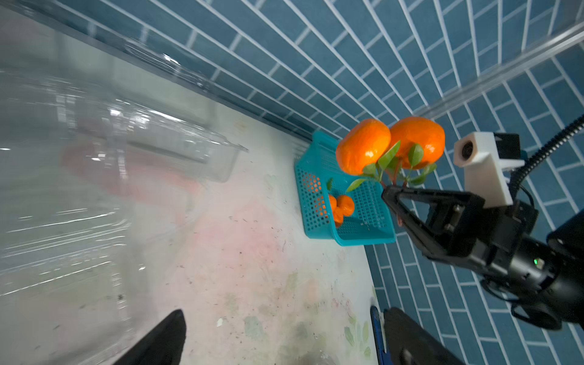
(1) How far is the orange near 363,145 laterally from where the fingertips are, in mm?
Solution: 87 mm to the right.
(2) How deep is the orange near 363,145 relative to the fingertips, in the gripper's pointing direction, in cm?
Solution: 16.4 cm.
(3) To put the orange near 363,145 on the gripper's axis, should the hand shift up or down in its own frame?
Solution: Up.
